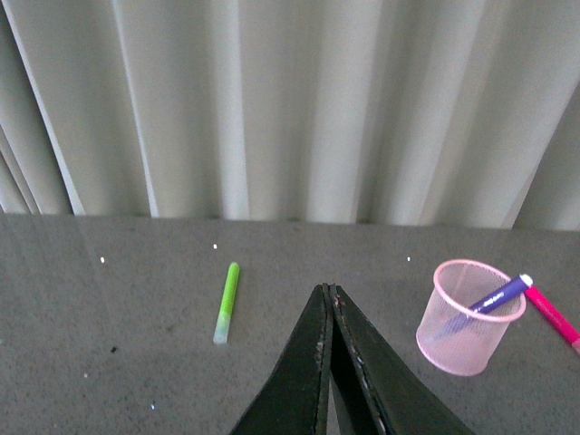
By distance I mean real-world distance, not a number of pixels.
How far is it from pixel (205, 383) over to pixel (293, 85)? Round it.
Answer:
0.42 m
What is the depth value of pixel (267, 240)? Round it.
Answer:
0.60 m
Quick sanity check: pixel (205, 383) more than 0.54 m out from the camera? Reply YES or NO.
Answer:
NO
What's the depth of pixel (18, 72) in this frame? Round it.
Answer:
0.52 m
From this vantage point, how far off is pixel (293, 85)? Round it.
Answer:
0.54 m
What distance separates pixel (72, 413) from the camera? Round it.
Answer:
0.34 m
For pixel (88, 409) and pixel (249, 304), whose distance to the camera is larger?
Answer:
Pixel (249, 304)
